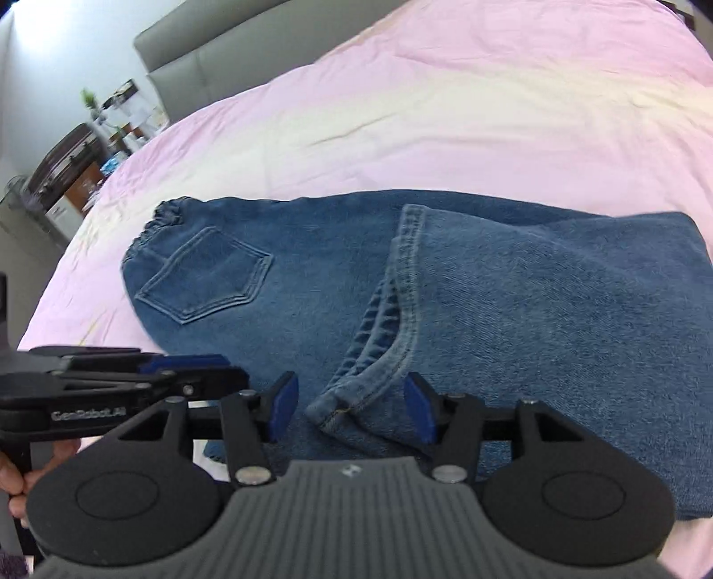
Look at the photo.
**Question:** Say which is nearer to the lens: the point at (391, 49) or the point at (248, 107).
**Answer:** The point at (391, 49)

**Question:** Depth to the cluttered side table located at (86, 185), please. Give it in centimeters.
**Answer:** Approx. 147.9 cm

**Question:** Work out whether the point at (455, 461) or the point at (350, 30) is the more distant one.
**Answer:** The point at (350, 30)

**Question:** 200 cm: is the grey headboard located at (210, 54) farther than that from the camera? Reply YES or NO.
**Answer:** NO

